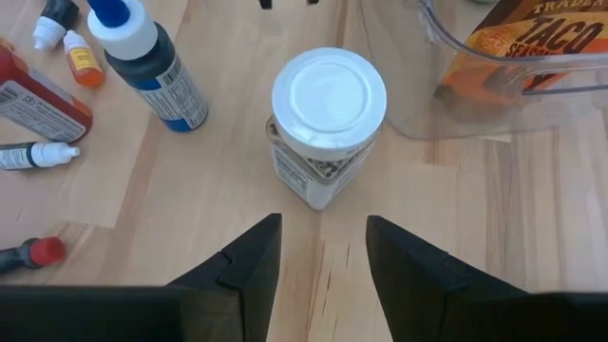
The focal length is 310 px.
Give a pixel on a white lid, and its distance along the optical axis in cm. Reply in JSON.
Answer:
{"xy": [330, 90], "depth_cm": 12.1}

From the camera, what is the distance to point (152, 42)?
155 mm

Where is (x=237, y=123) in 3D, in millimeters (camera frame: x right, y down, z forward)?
(-48, -37, 233)

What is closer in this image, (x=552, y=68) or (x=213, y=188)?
(x=552, y=68)

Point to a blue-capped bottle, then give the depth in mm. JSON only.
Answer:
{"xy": [143, 61], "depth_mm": 158}

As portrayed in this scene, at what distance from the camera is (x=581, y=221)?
0.213m

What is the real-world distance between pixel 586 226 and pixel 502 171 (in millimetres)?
65

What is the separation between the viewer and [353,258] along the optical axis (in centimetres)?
20.5

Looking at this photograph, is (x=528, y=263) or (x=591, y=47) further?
(x=528, y=263)

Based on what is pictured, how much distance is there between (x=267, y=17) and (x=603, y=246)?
0.302 metres

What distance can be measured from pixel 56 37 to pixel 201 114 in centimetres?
14.1

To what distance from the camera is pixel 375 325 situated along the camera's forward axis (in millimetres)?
194

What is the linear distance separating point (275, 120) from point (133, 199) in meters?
0.150

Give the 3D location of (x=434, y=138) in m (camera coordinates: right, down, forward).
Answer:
(0.099, -0.026, 0.230)

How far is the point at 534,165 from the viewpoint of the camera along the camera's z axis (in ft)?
0.738

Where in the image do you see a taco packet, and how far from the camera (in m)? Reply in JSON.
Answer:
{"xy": [522, 39], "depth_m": 0.157}

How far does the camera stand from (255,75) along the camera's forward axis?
0.245 m

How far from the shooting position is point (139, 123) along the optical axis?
23.3 centimetres

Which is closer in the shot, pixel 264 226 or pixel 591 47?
pixel 264 226

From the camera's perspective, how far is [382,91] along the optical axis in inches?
4.74
